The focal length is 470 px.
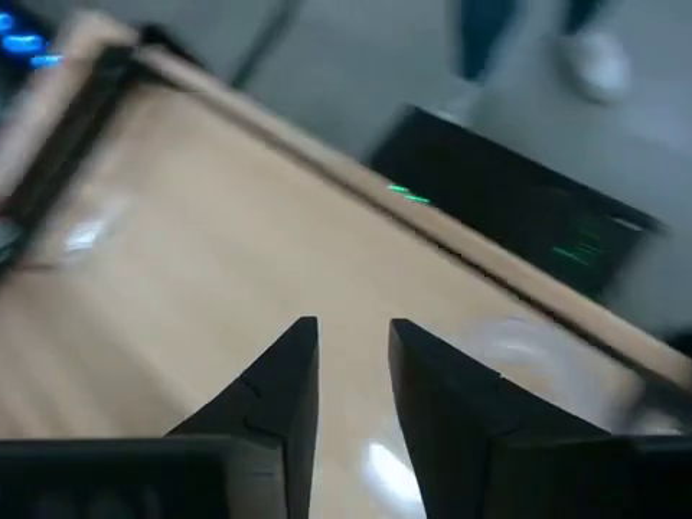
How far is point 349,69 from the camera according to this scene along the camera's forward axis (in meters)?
1.400

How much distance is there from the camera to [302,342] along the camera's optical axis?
0.091m

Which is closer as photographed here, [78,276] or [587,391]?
[587,391]

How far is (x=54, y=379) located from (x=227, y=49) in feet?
4.357

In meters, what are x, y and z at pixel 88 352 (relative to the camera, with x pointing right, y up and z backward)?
(-0.320, -0.116, -0.566)

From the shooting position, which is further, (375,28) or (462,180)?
(375,28)

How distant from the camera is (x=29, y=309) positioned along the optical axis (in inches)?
24.22

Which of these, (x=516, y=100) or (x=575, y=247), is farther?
(x=516, y=100)

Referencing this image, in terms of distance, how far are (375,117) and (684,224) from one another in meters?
0.781

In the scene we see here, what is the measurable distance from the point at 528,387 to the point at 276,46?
4.653 feet

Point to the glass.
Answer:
(518, 353)

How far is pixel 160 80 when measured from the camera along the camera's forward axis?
0.624m

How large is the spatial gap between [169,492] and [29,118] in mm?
841

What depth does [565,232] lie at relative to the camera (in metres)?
0.956

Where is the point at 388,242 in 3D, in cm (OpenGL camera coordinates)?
(4.2, 1.7, -47.4)

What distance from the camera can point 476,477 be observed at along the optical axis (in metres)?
0.067

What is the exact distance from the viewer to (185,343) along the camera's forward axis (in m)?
0.525

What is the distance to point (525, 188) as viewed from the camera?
0.993 metres
